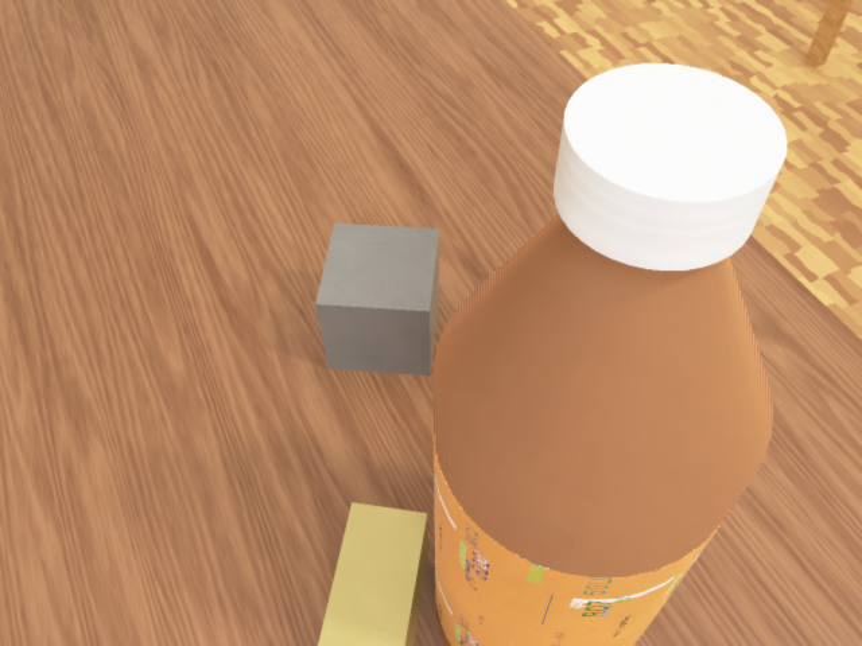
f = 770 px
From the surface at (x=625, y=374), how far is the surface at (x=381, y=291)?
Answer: ~18.5 centimetres
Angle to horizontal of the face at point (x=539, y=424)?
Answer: ~63 deg
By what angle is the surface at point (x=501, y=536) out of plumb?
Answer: ~0 deg
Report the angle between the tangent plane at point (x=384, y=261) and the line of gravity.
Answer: ~90 deg
